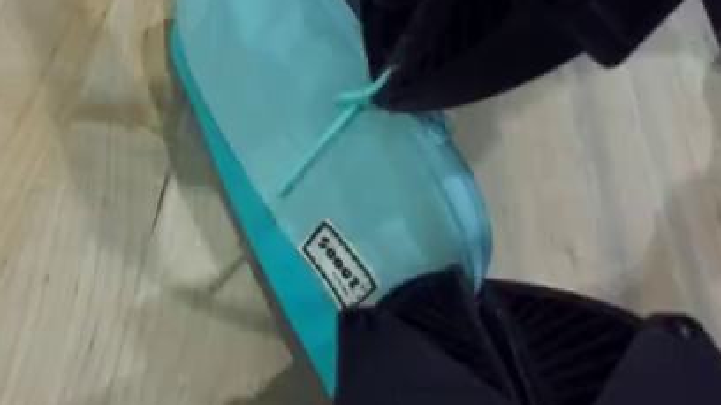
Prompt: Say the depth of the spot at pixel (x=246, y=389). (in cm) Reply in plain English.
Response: Maybe 24.7 centimetres.

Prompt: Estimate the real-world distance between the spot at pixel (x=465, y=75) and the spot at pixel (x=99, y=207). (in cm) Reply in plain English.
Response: Around 17.2 centimetres, point to point.

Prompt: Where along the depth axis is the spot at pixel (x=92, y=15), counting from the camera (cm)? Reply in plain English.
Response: 31.8 centimetres or so.

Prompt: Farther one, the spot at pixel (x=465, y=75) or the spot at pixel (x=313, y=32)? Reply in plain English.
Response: The spot at pixel (x=313, y=32) is more distant.

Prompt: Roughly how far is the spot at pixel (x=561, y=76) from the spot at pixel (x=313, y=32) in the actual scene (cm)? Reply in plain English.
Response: Close to 25.7 centimetres.

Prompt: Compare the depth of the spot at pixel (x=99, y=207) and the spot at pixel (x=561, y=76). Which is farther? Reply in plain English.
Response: The spot at pixel (x=561, y=76) is the farther one.

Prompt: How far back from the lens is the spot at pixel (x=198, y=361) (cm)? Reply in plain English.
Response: That's 24.6 centimetres.

